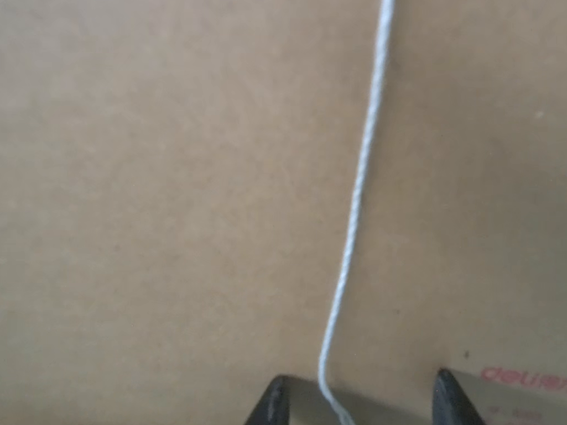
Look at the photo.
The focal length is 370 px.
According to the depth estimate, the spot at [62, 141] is 2.8 inches from the camera.
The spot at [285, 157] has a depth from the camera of 2.7 inches.
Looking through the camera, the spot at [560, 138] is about 2.3 inches away.
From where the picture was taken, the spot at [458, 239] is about 2.9 inches away.
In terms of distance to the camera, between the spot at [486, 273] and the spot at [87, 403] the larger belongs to the spot at [87, 403].
